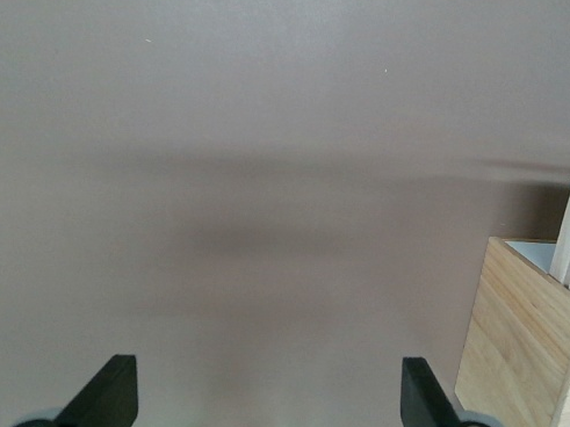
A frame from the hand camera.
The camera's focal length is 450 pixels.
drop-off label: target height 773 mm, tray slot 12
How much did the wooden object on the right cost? The photo can't tell me what it cost.
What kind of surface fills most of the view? A smooth, slightly glossy grey surface
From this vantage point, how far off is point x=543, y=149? About 57.0cm
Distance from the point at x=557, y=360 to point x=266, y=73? About 43.7cm
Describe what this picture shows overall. Most of the view is a plain, slightly shiny grey surface with soft, blurry reflections and a couple of tiny pale specks. Part of a light wooden object with visible grain comes in at the right edge. Two dark gripper fingers show at the bottom.
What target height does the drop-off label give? 773 mm
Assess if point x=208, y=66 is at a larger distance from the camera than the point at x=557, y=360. Yes
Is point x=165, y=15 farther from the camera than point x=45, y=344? No
